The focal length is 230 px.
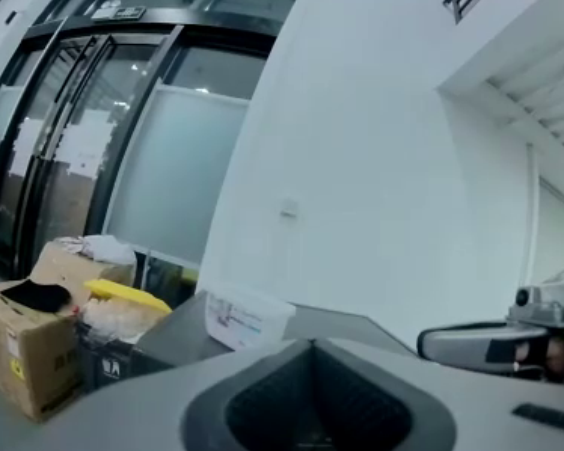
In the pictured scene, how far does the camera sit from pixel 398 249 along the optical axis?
117.0cm

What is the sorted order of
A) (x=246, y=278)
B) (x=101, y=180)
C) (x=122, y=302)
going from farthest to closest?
1. (x=101, y=180)
2. (x=246, y=278)
3. (x=122, y=302)

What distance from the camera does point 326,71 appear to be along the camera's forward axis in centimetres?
123.4

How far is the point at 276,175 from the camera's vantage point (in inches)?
46.37

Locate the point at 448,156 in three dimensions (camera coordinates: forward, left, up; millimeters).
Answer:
(1224, -1074, 464)

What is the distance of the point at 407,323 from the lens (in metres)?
1.14

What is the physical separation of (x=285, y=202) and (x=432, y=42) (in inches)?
69.54

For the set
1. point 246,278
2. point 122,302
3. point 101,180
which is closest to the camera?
point 122,302

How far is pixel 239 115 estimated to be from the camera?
1.52m

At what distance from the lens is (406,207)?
3.897 ft

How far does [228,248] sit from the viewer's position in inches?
44.98

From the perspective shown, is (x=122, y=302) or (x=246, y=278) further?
(x=246, y=278)

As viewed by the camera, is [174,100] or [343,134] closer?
[343,134]

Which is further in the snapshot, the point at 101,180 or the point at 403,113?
the point at 101,180

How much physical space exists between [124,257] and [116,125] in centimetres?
102.6

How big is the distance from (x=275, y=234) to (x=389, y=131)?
2.984 feet

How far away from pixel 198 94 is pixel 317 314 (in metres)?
1.69

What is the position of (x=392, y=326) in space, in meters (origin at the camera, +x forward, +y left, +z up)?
(1.139, -0.624, -0.582)

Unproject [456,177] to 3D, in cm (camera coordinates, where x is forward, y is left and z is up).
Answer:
(121.8, -112.2, 32.4)

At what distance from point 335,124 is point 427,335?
4.149 ft

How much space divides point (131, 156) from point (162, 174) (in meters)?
0.31

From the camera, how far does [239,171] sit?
3.810 feet

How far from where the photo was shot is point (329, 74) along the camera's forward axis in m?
1.23
